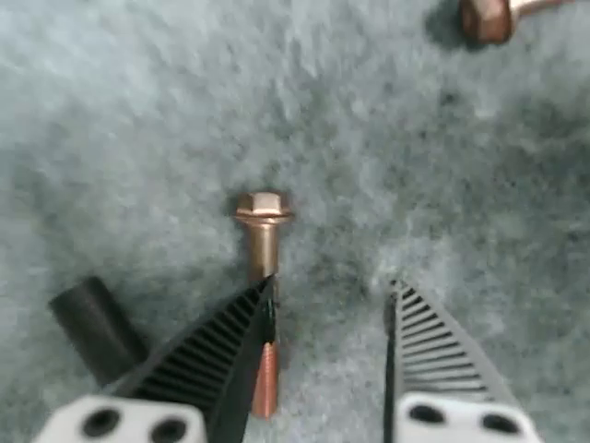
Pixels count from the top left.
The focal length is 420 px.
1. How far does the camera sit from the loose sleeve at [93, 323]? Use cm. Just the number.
13.7
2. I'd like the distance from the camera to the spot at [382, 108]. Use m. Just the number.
0.128
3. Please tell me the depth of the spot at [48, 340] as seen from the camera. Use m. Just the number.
0.154
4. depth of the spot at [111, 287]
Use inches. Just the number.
5.8
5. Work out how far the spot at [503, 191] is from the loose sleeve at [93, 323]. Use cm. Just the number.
13.5
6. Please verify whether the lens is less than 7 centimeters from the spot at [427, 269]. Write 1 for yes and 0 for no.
0
